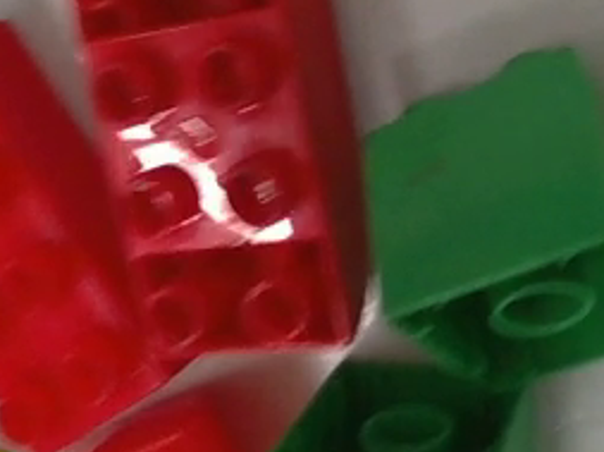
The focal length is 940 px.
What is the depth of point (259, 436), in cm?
15.8
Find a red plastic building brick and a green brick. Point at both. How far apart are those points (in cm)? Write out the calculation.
Red plastic building brick: pixel (208, 25), depth ≈ 12.2 cm
Green brick: pixel (526, 264), depth ≈ 10.6 cm
Gap across the image ≈ 4.9 cm
Depth gap = 12.2 - 10.6 = 1.6 cm
Straight-line distance = √(gap across the image² + depth gap²) = √(4.9² + 1.6²) = 5.2 cm
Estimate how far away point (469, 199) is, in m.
0.115
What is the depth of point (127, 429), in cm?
14.8
